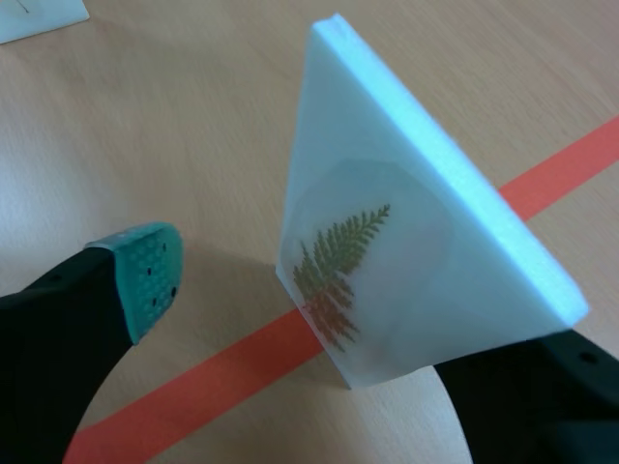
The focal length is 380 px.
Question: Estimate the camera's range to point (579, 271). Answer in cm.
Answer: Around 17.4 cm

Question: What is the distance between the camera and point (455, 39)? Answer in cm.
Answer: Around 23.3 cm

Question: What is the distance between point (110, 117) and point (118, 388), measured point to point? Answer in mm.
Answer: Around 131 mm

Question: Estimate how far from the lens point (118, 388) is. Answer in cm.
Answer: Around 14.1 cm

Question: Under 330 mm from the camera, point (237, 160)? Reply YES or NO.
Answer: YES

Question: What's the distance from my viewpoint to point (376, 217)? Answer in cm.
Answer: Around 7.2 cm

